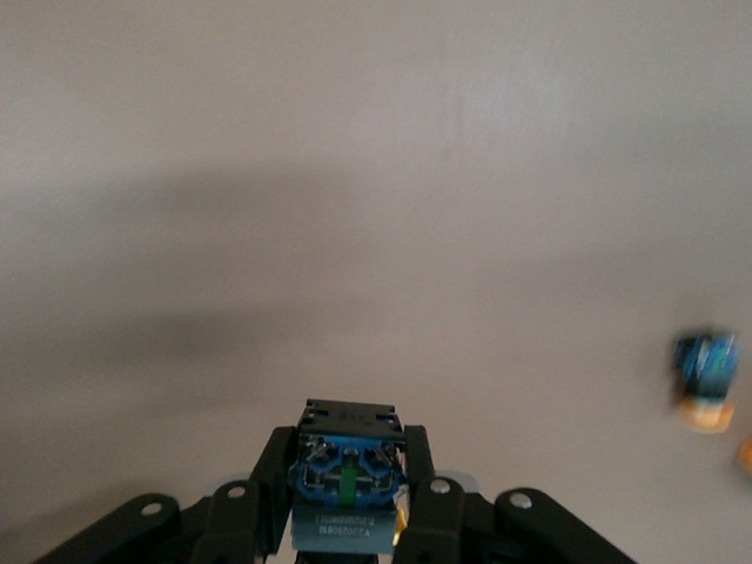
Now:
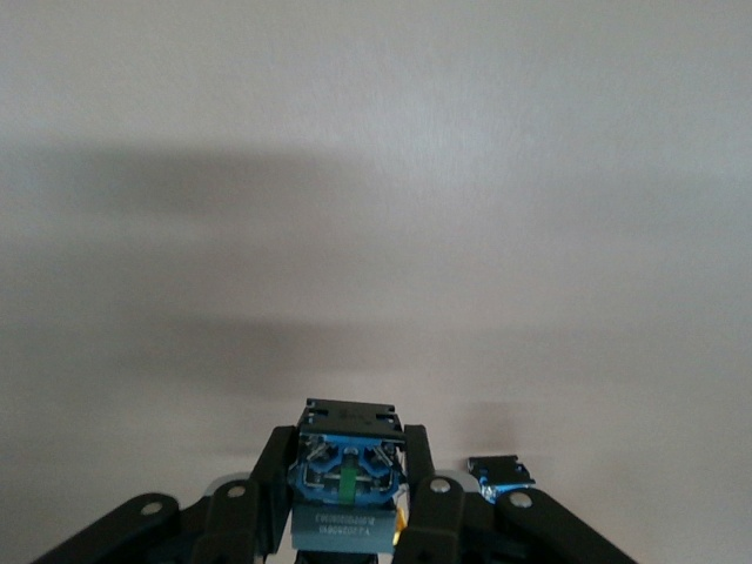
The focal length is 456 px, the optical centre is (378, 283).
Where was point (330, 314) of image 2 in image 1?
[590, 236]
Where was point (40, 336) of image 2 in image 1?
[405, 279]
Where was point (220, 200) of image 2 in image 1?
[520, 168]
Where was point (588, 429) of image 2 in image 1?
out of view
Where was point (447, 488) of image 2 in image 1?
on the gripper
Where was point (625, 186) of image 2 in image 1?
out of view
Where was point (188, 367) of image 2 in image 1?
[497, 287]
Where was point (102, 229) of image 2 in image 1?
[447, 199]
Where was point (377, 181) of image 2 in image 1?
[620, 140]
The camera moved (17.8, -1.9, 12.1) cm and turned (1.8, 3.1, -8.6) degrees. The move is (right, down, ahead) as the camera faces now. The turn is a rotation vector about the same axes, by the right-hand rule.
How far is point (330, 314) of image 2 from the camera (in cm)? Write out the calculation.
Same point in image 1: (590, 236)
Lens distortion: small
With the camera's turn undone = (590, 236) rotated by (-1.8, -3.1, 8.6) degrees = (564, 281)
Parallax in x = 564 − 330 = 234 px
Pixels from centre = 564 − 378 = 186 px
Depth = (focal length × move right − pixels from centre × move ahead) / parallax = (456 × 17.8 − 186 × 12.1) / 234 = (8116.8 − 2250.6) / 234 = 5866.2 / 234 = 25.1 cm
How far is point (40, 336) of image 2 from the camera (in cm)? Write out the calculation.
Same point in image 1: (405, 279)
Lens distortion: small
With the camera's turn undone = (405, 279) rotated by (-1.8, -3.1, 8.6) degrees = (380, 296)
Parallax in x = 380 − 40 = 340 px
Pixels from centre = 380 − 378 = 2 px
Depth = (focal length × move right − pixels from centre × move ahead) / parallax = (456 × 17.8 − 2 × 12.1) / 340 = (8116.8 − 24.2) / 340 = 8092.6 / 340 = 23.8 cm
